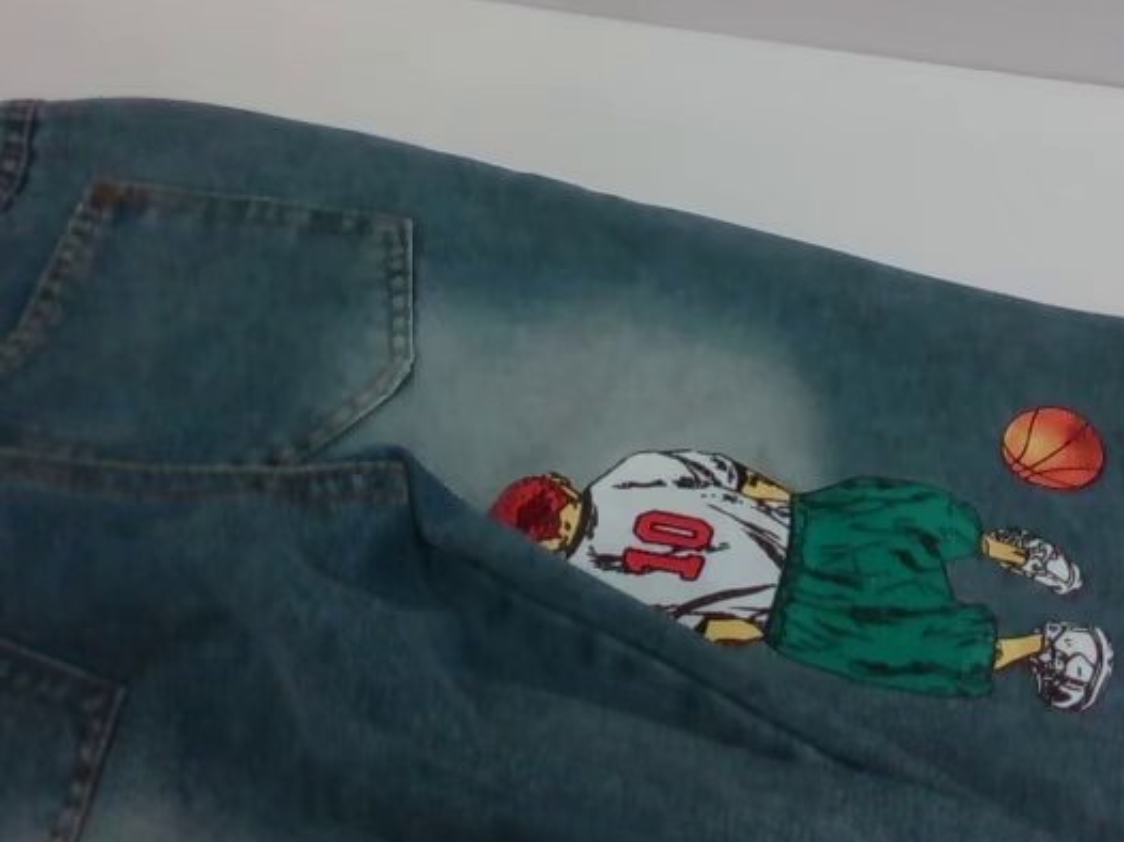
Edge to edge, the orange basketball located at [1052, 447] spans 2.7 cm.
